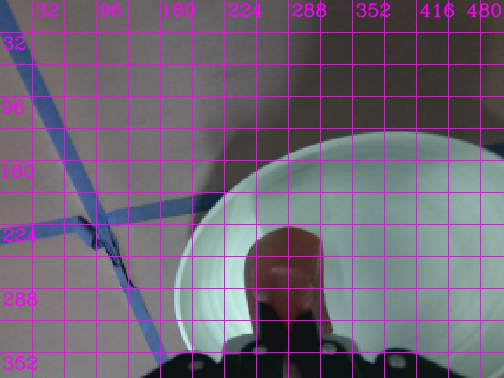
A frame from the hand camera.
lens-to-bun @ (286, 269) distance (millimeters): 144
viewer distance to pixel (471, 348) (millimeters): 232
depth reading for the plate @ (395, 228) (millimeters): 212
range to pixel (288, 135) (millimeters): 196
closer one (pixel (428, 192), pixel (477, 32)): pixel (477, 32)
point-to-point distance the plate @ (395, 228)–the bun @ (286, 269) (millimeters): 97
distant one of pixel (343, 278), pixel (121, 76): pixel (343, 278)
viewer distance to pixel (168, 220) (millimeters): 223
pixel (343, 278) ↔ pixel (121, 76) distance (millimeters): 172
